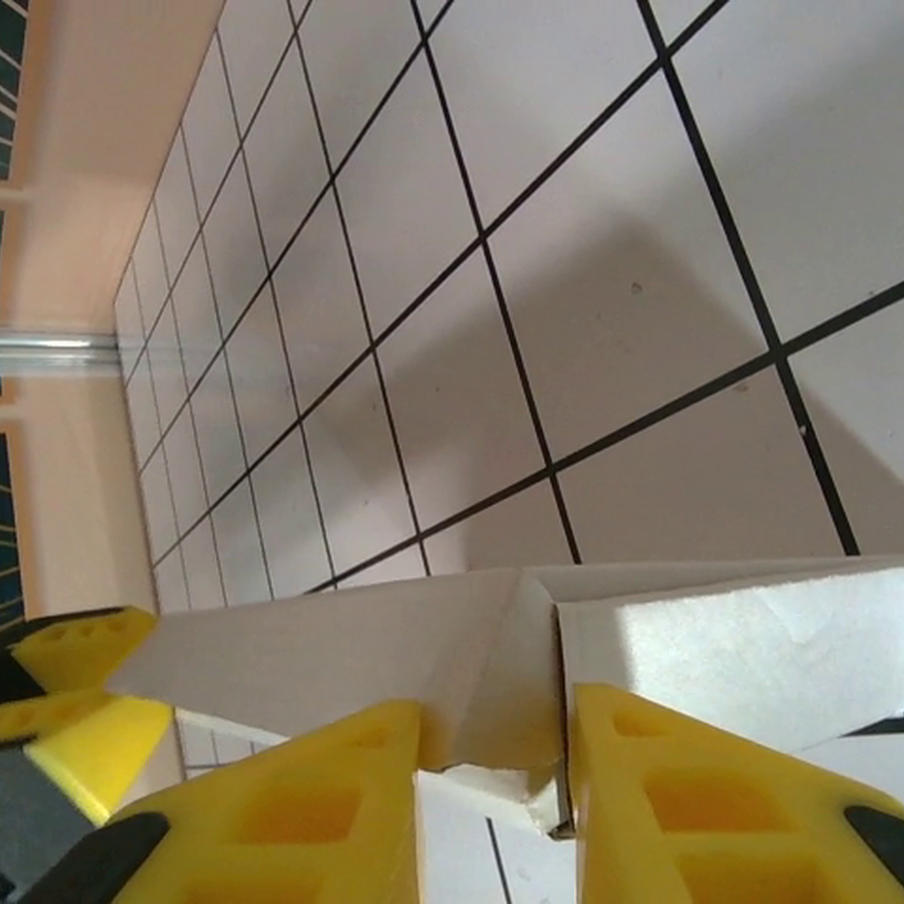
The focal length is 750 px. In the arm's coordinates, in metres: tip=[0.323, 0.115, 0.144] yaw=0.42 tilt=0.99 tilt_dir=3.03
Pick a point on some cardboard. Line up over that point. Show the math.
Cardboard: at (791, 654)
Going straight down, the gripper lands at: (508, 731)
Gap right in the image ≈ 0.003 m
Gap up in the image ≈ -0.001 m
Image right, in the arm's axes = (cos(yaw), sin(yaw)) = (cos(0.42), sin(0.42)) = (0.913, 0.408)
Image up, in the arm's axes = (-sin(yaw), cos(yaw)) = (-0.408, 0.913)
Move = gap right × image right + gap up × image up = 0.003 × (0.913, 0.408) + (-0.001) × (-0.408, 0.913) = (0.003, 0.000) m
Target = tip + move = (0.323, 0.115) + (0.003, 0.000) = (0.326, 0.115) m
Length of the move = √(0.003² + 0.000²) = 0.003 m
Lined up already (within 0.02 m)? 0.003 < 0.02, so yes
